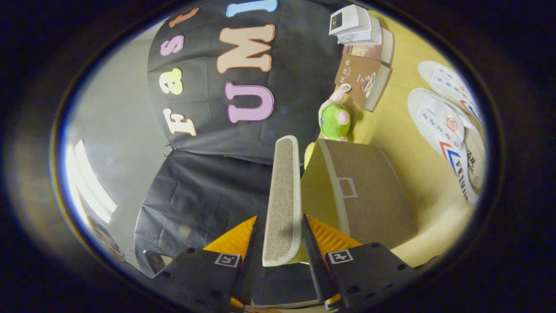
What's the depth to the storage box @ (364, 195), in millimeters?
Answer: 172 mm
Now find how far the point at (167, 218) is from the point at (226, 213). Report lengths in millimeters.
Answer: 502 mm
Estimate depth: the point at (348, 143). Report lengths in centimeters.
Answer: 26.9 cm
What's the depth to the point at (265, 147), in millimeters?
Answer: 1083 mm
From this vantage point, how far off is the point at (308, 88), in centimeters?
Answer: 67.8 cm
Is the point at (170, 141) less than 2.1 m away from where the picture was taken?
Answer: yes
